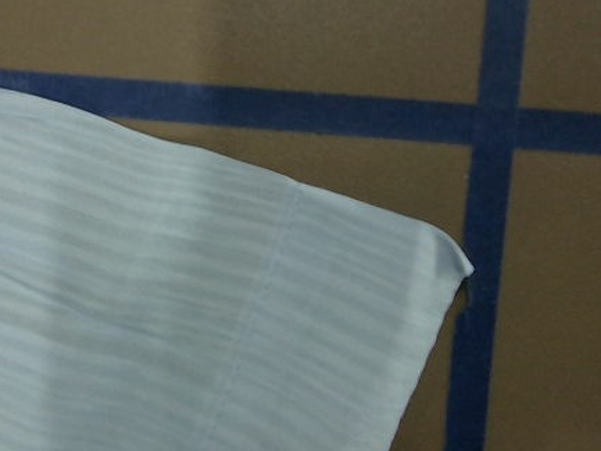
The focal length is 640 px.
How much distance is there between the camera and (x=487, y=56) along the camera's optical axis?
6.26 inches

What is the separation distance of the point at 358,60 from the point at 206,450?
0.339 ft

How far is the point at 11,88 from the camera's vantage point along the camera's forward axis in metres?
0.160

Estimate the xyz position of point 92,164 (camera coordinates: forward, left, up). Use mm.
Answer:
(158, 52, 15)

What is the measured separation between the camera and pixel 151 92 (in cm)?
16.0

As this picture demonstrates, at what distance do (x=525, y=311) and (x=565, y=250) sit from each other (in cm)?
1.8

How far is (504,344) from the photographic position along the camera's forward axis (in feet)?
0.535

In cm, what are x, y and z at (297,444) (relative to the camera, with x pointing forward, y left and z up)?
(15.7, 0.1, -5.3)

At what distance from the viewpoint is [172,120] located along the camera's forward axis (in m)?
0.160

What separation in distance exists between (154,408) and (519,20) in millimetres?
131

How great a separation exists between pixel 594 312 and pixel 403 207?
53 millimetres

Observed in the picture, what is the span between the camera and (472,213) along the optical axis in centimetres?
16.0

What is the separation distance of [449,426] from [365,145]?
7.3cm

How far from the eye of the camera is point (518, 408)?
0.536 ft

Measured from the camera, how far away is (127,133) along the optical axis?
0.159m

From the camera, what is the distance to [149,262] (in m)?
0.158

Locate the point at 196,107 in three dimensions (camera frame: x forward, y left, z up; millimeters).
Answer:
(160, 26, 30)

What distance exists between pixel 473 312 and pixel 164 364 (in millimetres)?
78
